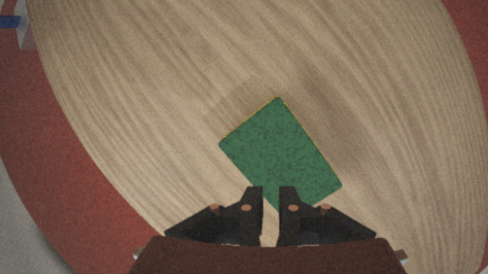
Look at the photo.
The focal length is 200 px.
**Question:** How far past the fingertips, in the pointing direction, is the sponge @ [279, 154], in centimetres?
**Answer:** 6.4

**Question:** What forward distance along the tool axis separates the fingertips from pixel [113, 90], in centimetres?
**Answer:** 9.7

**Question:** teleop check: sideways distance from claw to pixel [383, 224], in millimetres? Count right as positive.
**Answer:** +162

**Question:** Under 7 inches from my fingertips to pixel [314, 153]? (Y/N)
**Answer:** Y

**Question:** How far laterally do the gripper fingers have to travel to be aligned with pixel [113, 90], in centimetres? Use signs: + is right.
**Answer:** -20.1

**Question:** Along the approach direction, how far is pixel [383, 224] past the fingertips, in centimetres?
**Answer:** 9.6

